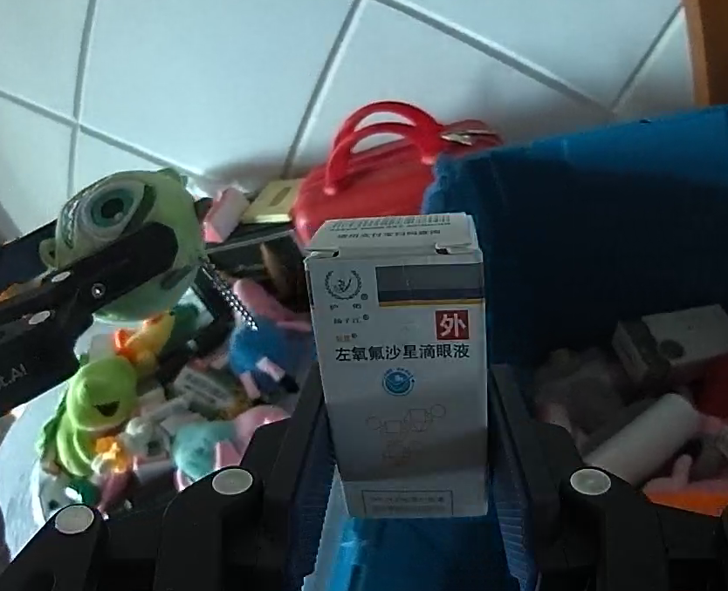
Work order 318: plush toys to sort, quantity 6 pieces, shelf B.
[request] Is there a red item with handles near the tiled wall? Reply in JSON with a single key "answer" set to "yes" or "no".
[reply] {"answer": "yes"}
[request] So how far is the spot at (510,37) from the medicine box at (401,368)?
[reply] Roughly 736mm.
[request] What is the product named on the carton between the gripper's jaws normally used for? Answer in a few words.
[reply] treating eye infections
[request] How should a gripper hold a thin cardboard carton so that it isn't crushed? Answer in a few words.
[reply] gently, by its sides
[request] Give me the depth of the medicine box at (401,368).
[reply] It's 96mm away.
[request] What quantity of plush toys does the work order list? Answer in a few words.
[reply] 6 pieces
